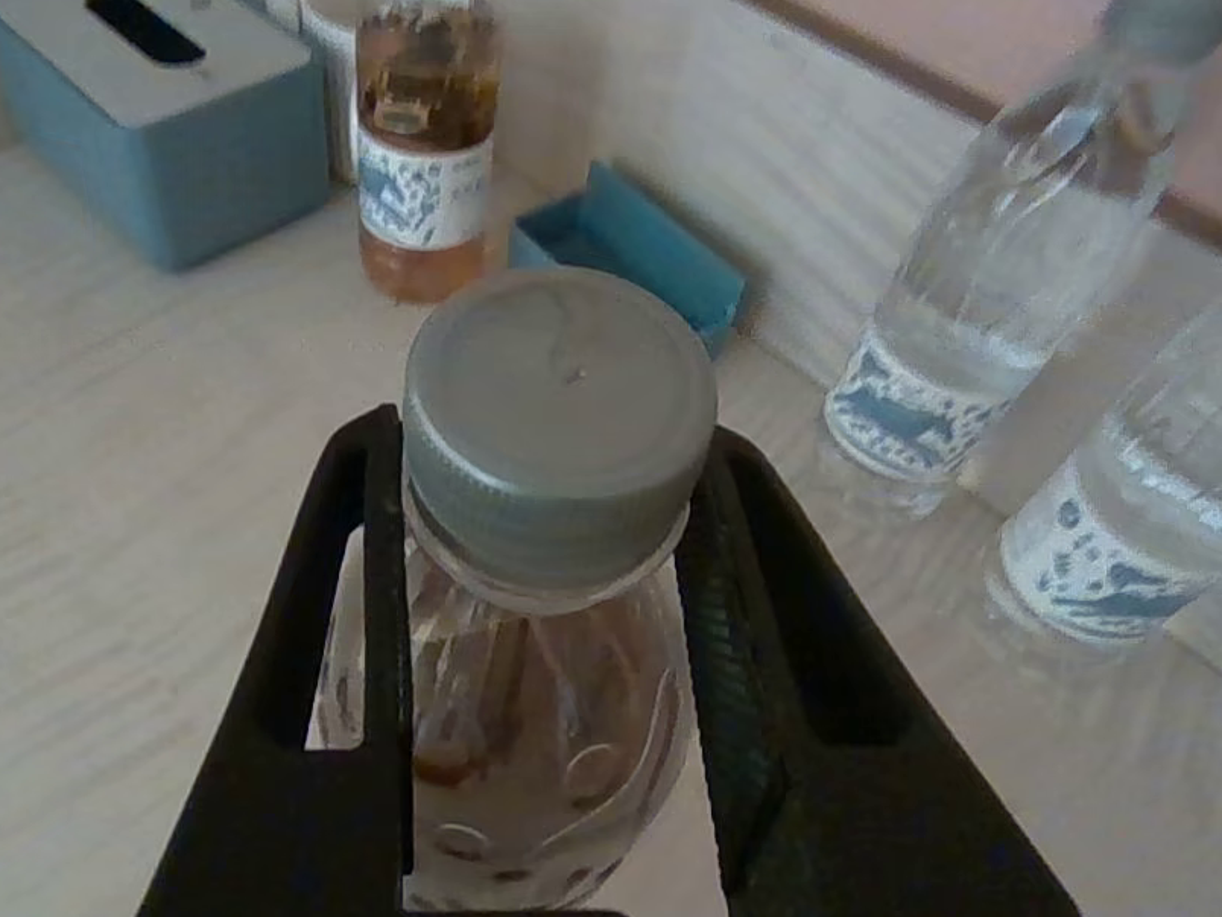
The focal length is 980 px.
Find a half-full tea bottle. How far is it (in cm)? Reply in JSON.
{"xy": [424, 137], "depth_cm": 42.6}
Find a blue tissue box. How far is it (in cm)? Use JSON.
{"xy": [157, 99], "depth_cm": 45.1}
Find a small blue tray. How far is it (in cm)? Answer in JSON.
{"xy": [629, 248], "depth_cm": 49.1}
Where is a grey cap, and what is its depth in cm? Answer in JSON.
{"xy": [558, 408], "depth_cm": 10.8}
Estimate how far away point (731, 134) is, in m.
0.441
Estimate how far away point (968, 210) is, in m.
0.322
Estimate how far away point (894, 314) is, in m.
0.360
